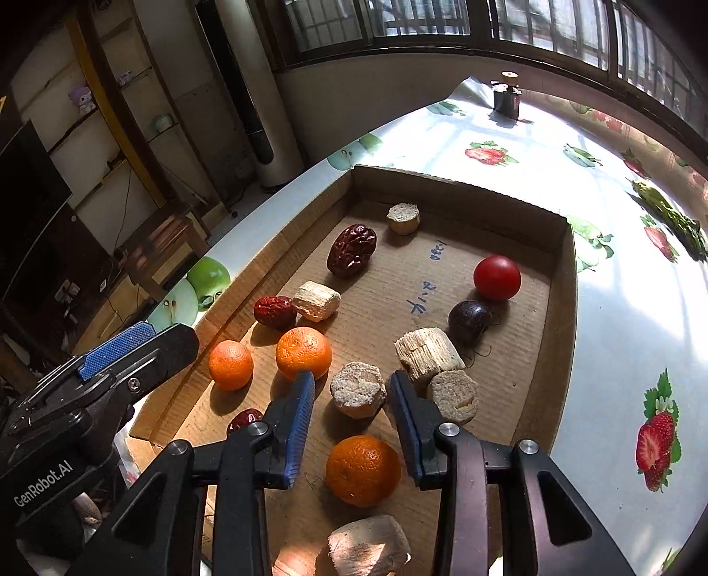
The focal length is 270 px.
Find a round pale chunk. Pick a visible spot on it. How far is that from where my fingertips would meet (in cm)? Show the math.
Where the fingertips would meet: pixel (352, 380), depth: about 12.9 cm
Round pale chunk: pixel (357, 394), depth: about 12.7 cm
Ahead = object depth - fingertip depth = 12.7 - 12.9 = -0.2 cm
Right of the fingertips: about 0.3 cm
Down from the fingertips: about 0.6 cm
Total distance = sqrt(ahead^2 + right^2 + down^2) = sqrt((-0.2)^2 + 0.3^2 + 0.6^2) = 0.7 cm
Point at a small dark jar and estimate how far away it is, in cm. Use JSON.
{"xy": [507, 100], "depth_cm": 34.1}
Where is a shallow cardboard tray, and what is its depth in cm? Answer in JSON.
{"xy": [562, 310], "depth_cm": 12.8}
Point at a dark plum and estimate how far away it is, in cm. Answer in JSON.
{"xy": [468, 319], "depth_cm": 14.1}
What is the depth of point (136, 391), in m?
0.073
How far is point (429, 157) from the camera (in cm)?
29.2
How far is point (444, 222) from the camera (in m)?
0.211
